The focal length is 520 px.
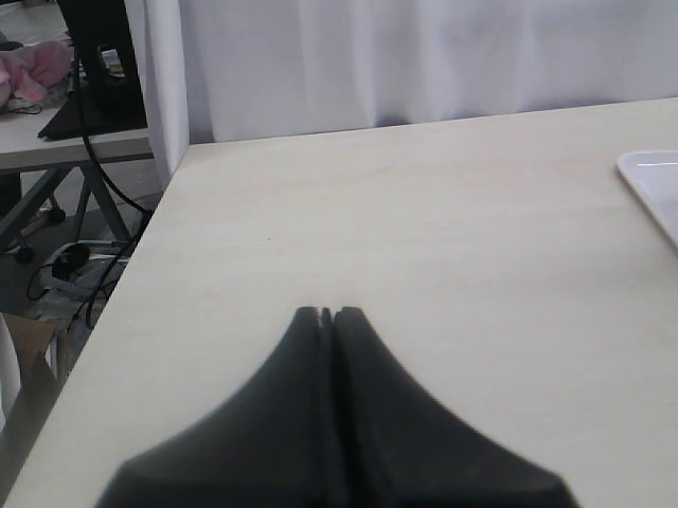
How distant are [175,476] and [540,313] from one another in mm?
360

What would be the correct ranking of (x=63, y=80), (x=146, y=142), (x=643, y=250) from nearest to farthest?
1. (x=643, y=250)
2. (x=146, y=142)
3. (x=63, y=80)

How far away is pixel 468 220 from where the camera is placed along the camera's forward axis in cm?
48.2

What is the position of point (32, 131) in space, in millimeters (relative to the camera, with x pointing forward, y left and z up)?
(838, 485, 157)

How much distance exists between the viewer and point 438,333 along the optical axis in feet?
1.21

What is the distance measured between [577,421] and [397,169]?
13.50 inches

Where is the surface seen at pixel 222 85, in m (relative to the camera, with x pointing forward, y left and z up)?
(0.658, 0.143, 0.183)

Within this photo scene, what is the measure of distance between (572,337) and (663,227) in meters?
0.16

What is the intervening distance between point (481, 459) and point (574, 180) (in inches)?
20.21

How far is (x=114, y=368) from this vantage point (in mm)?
386

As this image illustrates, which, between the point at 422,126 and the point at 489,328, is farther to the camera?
the point at 422,126

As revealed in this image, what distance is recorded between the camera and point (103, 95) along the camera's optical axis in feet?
2.66

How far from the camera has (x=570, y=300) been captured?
0.38 m

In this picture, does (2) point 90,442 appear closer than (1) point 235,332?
Yes

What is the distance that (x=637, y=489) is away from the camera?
259mm

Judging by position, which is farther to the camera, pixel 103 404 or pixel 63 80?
pixel 63 80

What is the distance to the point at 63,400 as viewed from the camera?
367 millimetres

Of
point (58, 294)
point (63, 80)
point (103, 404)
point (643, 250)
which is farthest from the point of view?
point (58, 294)

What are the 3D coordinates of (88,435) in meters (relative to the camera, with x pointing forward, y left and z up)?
(0.339, 0.160, -0.132)

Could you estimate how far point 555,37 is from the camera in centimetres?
62.2

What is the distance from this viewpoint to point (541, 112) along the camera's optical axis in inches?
25.91

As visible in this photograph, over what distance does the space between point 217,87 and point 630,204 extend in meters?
0.48

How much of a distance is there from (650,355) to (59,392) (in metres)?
0.40
